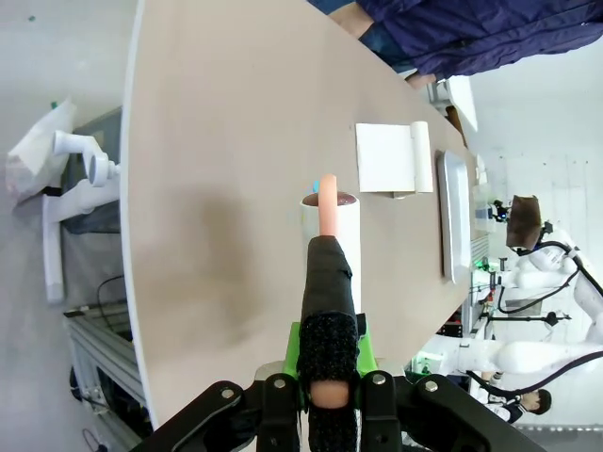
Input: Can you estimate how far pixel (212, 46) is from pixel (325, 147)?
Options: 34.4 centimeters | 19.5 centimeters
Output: 19.5 centimeters
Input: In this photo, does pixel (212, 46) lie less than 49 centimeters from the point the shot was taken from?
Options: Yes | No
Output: Yes
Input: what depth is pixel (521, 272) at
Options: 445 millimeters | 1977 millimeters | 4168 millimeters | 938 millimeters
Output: 1977 millimeters
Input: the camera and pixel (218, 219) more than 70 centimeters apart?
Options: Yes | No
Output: No
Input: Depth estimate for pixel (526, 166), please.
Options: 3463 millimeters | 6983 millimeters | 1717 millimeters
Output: 3463 millimeters
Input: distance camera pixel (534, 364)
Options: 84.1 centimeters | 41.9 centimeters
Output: 84.1 centimeters
